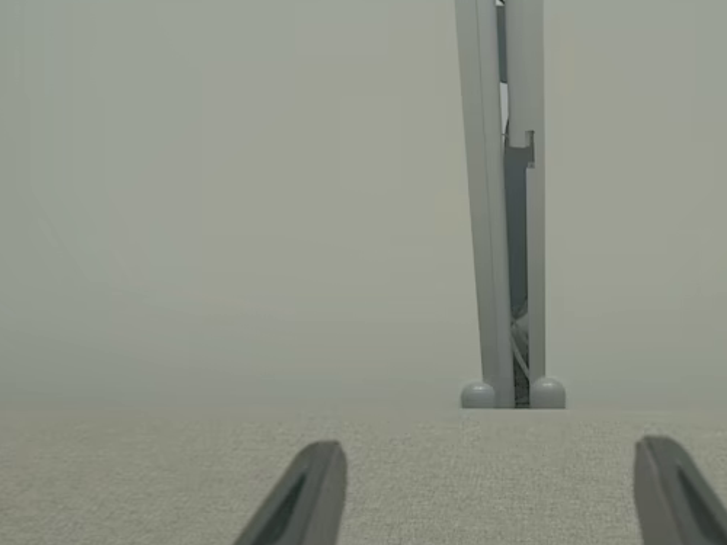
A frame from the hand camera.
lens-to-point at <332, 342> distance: 79 cm
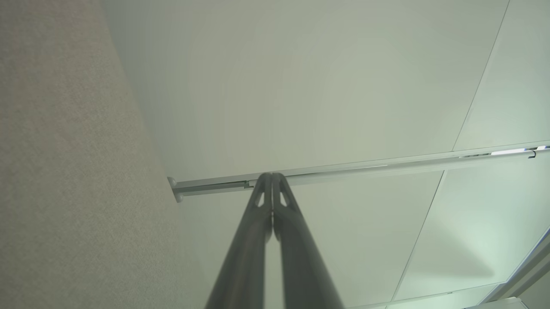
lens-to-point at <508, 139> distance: 75 cm
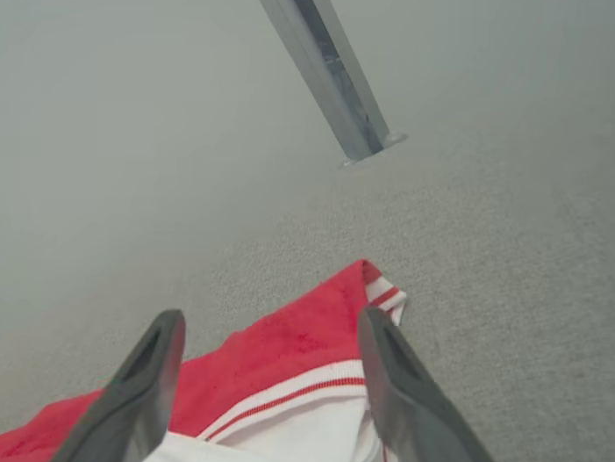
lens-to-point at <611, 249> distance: 18 cm
